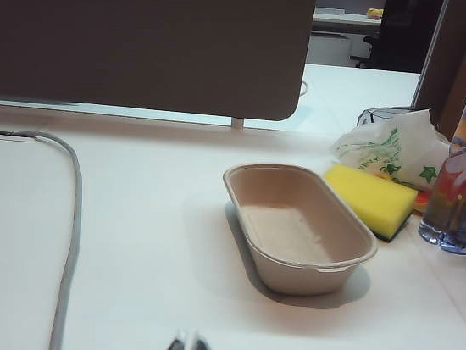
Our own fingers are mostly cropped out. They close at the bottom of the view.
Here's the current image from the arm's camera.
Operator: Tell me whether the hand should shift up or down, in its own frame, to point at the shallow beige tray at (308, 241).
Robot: down
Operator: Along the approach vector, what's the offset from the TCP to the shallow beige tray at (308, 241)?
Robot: 26 cm
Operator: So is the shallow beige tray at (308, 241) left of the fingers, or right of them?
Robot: right
